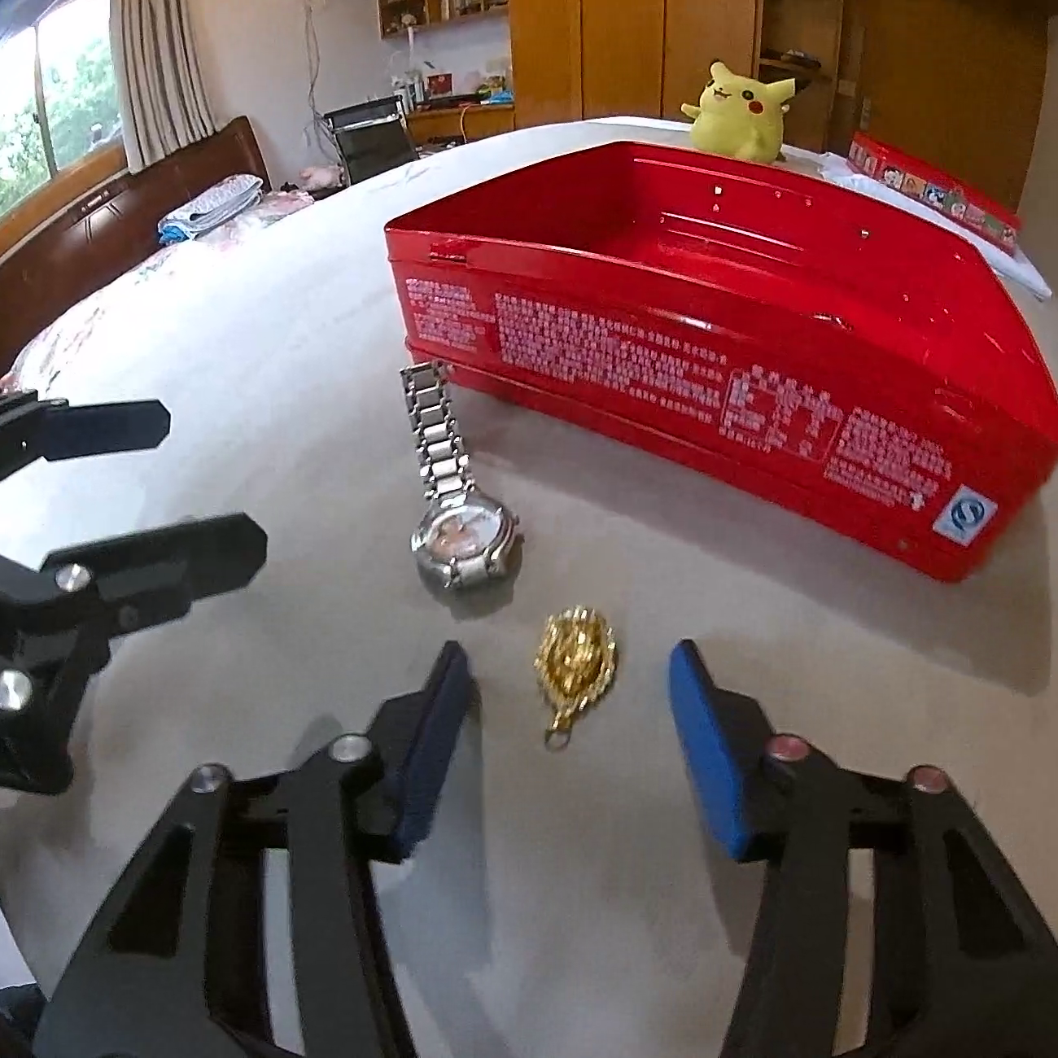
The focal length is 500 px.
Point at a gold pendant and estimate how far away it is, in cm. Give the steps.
Pixel: (574, 662)
Edges: (537, 681), (616, 669)
Size in pixels = sqrt((616 - 537)^2 + (681 - 669)^2) = 80 px
Physical size: about 2.0 cm
Depth = focal length * physical size / size in pixels = 500 * 2.0 / 80 = 12.5 cm
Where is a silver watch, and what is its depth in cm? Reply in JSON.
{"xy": [458, 521], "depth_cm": 14.7}
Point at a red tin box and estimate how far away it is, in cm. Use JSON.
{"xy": [730, 382], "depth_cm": 13.4}
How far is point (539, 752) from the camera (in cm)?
11.3
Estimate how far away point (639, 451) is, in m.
0.172
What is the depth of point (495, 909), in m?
0.089
